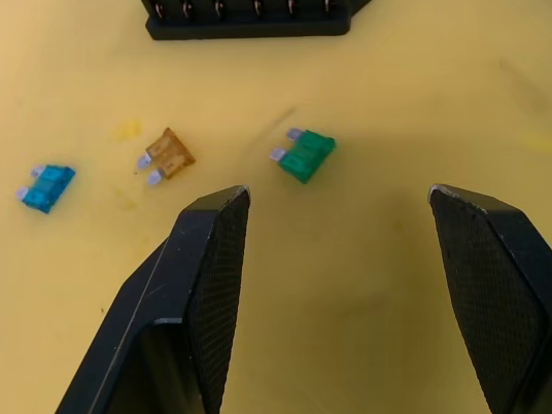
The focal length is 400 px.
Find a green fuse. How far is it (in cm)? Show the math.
Pixel: (312, 147)
Opposite edges: (286, 171), (315, 133)
Apparent size = sqrt((315 - 286)**2 + (171 - 133)**2) = 48 px
Physical size ~ 1.7 cm
Depth = focal length * physical size / apparent size = 400 * 1.7 / 48 = 14.2 cm
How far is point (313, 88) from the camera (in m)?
0.152
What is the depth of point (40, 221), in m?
0.144
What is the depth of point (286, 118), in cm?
14.7
